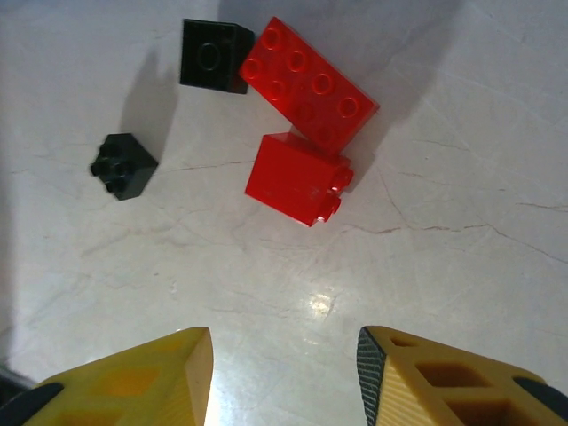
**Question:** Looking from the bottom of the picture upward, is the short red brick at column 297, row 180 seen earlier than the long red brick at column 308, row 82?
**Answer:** Yes

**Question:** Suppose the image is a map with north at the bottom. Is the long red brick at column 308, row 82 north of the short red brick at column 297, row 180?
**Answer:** No

